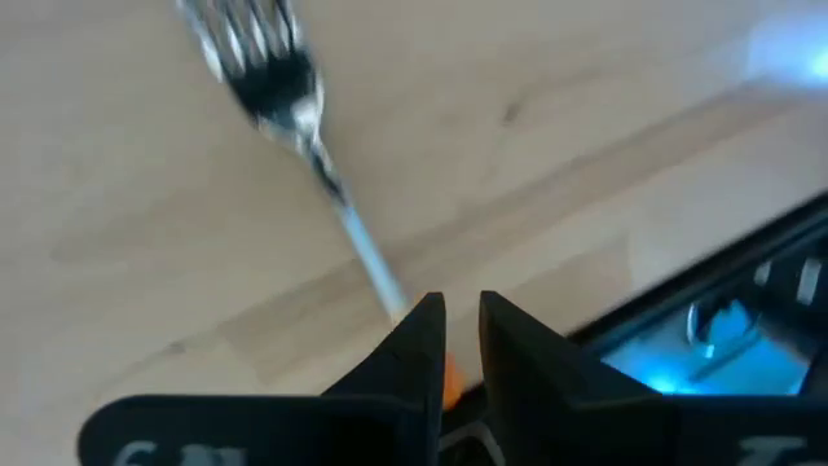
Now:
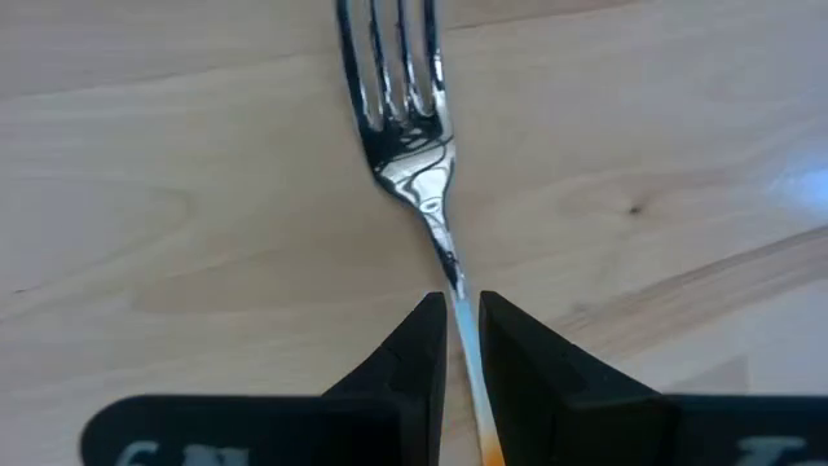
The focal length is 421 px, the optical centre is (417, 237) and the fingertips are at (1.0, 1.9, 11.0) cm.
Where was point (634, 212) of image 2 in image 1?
[509, 116]
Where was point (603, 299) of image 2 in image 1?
[487, 200]
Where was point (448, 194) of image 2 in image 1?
[323, 121]
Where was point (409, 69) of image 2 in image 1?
[255, 8]
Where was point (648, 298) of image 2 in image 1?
[530, 193]
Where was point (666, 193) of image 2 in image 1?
[539, 95]
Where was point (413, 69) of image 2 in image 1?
[261, 3]
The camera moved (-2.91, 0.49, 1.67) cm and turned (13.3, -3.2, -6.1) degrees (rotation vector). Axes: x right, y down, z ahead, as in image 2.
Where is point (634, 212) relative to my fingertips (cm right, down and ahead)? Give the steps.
Same point in image 1: (509, 116)
Lens distortion: small
Without the rotation = (509, 116) rotated by (-13.3, 3.2, 6.1) degrees = (537, 227)
Disparity in x = 537 - 634 = -97 px
Pixels from centre = 537 - 417 = 120 px
Depth = (focal length * move right - pixels from centre * move ahead) / disparity = (421 * (-2.91) - 120 * 1.67) / (-97) = (-1225.11 - 200.4) / (-97) = -1425.51 / (-97) = 14.7 cm
Right of the camera = (x - centre x) * depth / focal length = (634 - 417) * 14.7 / 421 = 7.6 cm
Down from the camera = (y - centre y) * depth / focal length = (212 - 237) * 14.7 / 421 = -0.9 cm
From the fingertips = (right, down, depth) - fingertips = (7.6, -0.9, 14.7) - (1.0, 1.9, 11.0) = (6.6, -2.8, 3.7) cm
Between the fingers? no
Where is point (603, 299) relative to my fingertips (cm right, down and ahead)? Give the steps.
Same point in image 1: (487, 200)
Lens distortion: small
Without the rotation = (487, 200) rotated by (-13.3, 3.2, 6.1) degrees = (511, 307)
Disparity in x = 511 - 603 = -92 px
Pixels from centre = 511 - 417 = 94 px
Depth = (focal length * move right - pixels from centre * move ahead) / disparity = (421 * (-2.91) - 94 * 1.67) / (-92) = (-1225.11 - 156.98) / (-92) = -1382.09 / (-92) = 15.0 cm
Right of the camera = (x - centre x) * depth / focal length = (603 - 417) * 15.0 / 421 = 6.6 cm
Down from the camera = (y - centre y) * depth / focal length = (299 - 237) * 15.0 / 421 = 2.2 cm
From the fingertips = (right, down, depth) - fingertips = (6.6, 2.2, 15.0) - (1.0, 1.9, 11.0) = (5.6, 0.3, 4.0) cm
Between the fingers? no
